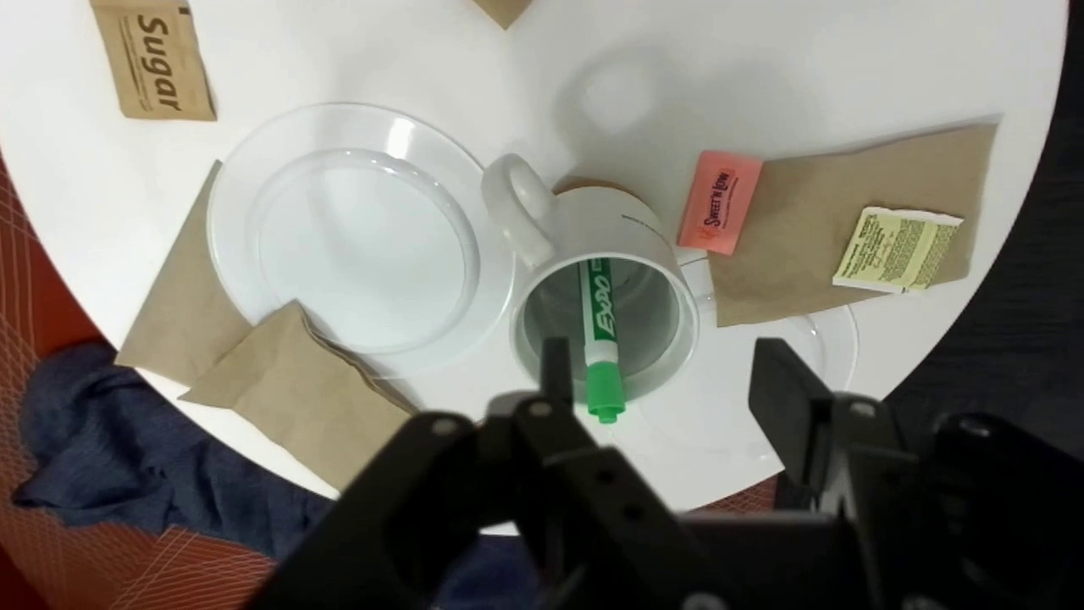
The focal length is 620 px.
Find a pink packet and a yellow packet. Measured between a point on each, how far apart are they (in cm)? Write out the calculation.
Pink packet: at (728, 172), depth ~ 36.4 cm
Yellow packet: at (901, 238), depth ~ 38.8 cm
Difference across the image ~ 12.0 cm
Depth difference = 38.8 - 36.4 = 2.4 cm
Total distance = sqrt(difference across the image**2 + depth difference**2) = sqrt(12.0**2 + 2.4**2) = 12.2 cm
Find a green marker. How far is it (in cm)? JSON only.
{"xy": [596, 282], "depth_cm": 32.8}
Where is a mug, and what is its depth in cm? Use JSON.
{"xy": [577, 225], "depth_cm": 29.4}
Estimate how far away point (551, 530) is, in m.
0.10
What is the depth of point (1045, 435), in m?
1.47
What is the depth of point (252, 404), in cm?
43.1
